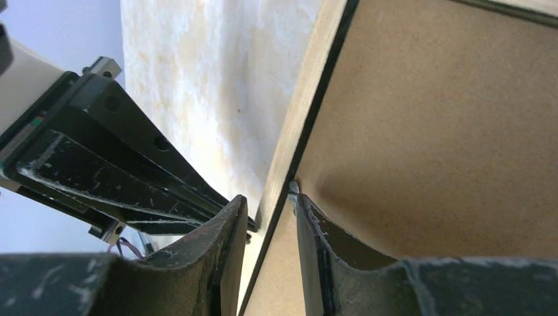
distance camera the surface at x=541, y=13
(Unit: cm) It's about 7.6 centimeters away.
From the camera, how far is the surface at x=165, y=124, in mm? Roughly 402 millimeters.
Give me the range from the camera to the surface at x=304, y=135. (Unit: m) Approximately 0.151 meters.
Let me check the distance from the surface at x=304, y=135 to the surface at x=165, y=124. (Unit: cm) Roughly 30.8 centimeters in a straight line.
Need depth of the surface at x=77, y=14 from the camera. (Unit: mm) 532 millimeters from the camera.
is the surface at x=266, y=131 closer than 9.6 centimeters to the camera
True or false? false
